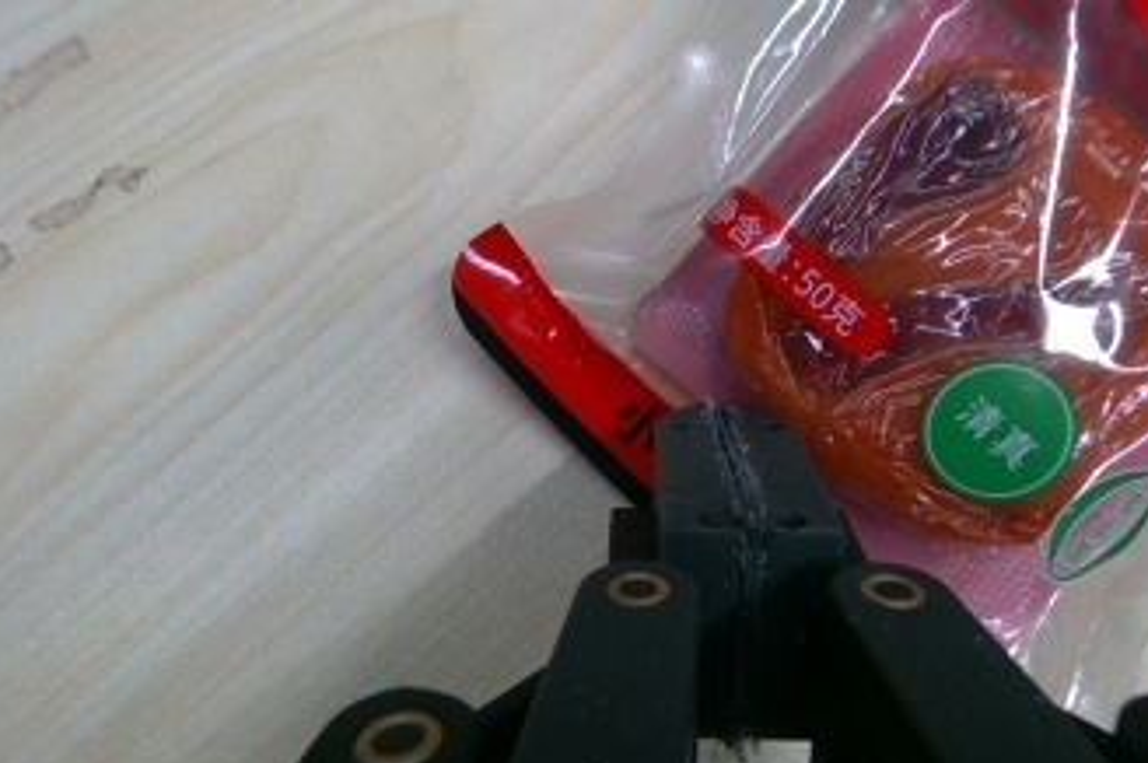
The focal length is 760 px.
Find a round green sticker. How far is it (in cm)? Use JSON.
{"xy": [995, 428], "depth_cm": 10.4}
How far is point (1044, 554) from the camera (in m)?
0.111
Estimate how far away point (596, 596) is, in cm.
6.8
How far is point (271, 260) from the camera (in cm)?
12.1
